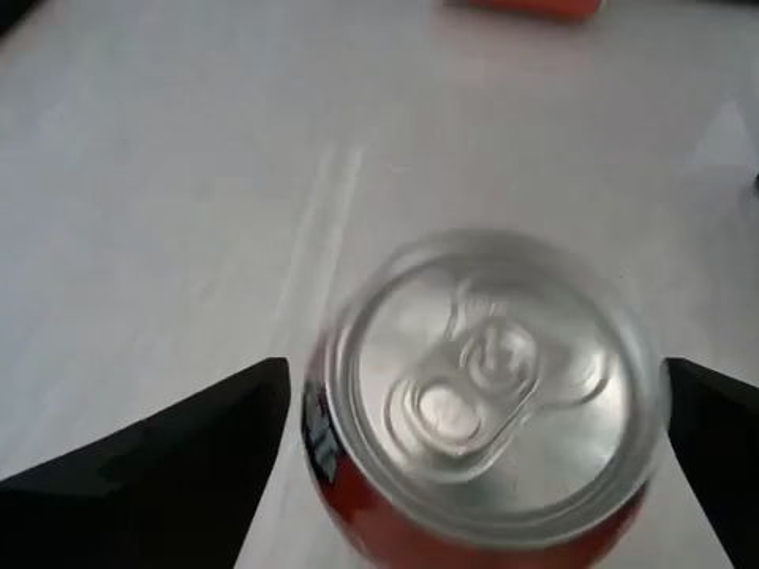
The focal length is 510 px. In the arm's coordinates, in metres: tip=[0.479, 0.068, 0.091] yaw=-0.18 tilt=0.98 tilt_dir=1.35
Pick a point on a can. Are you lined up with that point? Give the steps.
Can: pixel (486, 408)
Where the gripper would land if it went straight down: (469, 378)
Offset right in the picture ≈ -0.001 m
Offset up in the picture ≈ -0.016 m
Picture right, in the arm's axes = (cos(yaw), sin(yaw)) = (cos(-0.18), sin(-0.18)) = (0.984, -0.179)
Picture up, in the arm's axes = (-sin(yaw), cos(yaw)) = (0.179, 0.984)
Move = offset right × picture right + offset up × picture up = -0.001 × (0.984, -0.179) + (-0.016) × (0.179, 0.984) = (-0.004, -0.016) m
Target = tip + move = (0.479, 0.068) + (-0.004, -0.016) = (0.475, 0.052) m
Length of the move = √((-0.004)² + (-0.016)²) = 0.016 m
Lined up (within 0.02 m)? 0.016 < 0.02, so yes
